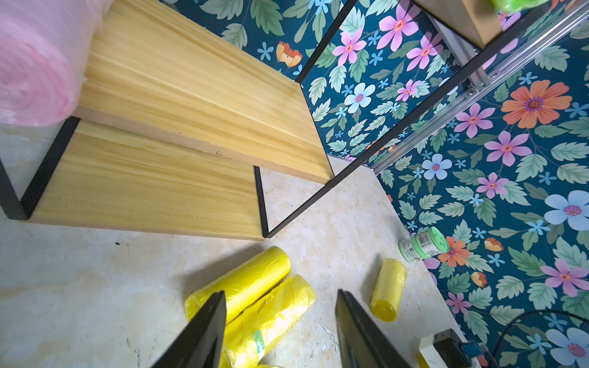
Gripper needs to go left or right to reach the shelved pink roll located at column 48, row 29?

Left

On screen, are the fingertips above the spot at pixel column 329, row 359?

Yes

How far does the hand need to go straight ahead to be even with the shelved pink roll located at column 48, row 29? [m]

0.05 meters

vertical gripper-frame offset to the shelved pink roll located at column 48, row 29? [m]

0.10 meters up

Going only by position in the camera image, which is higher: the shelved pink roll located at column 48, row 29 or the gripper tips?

The shelved pink roll located at column 48, row 29

